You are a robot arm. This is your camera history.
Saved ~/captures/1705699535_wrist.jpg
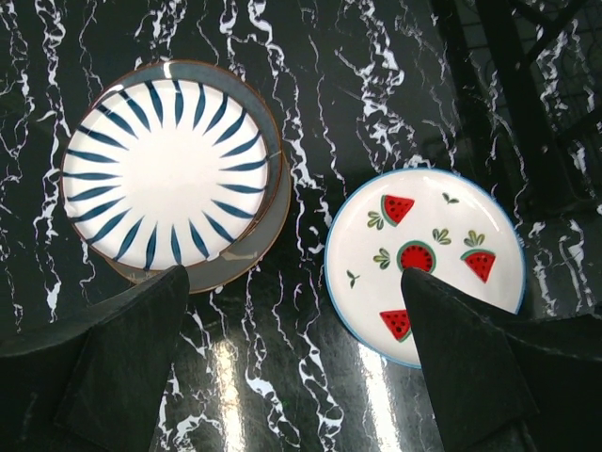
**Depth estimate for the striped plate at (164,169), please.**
Estimated at 14.3 inches.

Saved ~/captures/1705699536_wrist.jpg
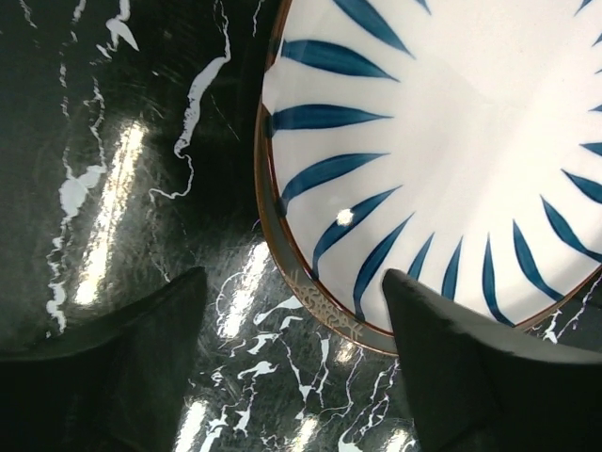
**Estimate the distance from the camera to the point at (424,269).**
I'd say 6.5 inches.

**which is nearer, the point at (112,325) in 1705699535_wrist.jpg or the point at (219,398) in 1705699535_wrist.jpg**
The point at (112,325) in 1705699535_wrist.jpg is nearer the lens.

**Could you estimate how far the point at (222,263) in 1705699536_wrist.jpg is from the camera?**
Roughly 7.5 inches from the viewpoint.

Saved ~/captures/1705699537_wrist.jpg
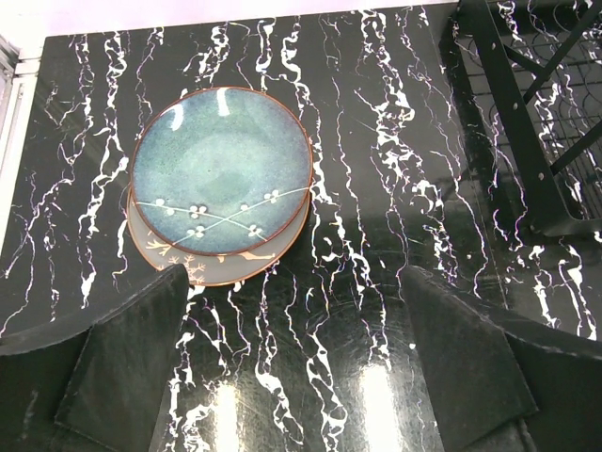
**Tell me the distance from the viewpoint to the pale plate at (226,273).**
15.6 inches from the camera.

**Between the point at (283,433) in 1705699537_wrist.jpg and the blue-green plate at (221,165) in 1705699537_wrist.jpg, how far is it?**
Best guess: 11.9 inches.

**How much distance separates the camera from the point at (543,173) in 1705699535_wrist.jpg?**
It's about 14.5 inches away.

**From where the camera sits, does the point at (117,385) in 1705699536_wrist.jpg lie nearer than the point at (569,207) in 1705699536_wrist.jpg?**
Yes

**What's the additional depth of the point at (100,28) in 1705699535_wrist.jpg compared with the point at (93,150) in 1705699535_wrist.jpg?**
Roughly 4.0 inches farther from the camera.

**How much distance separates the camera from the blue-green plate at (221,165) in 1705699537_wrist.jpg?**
Looks like 17.5 inches.

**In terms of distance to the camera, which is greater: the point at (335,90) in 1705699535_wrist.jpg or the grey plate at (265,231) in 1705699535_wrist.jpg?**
The point at (335,90) in 1705699535_wrist.jpg is the farther one.

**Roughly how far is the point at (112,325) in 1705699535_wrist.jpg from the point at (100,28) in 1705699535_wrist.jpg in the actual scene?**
About 20.0 inches, straight-line.

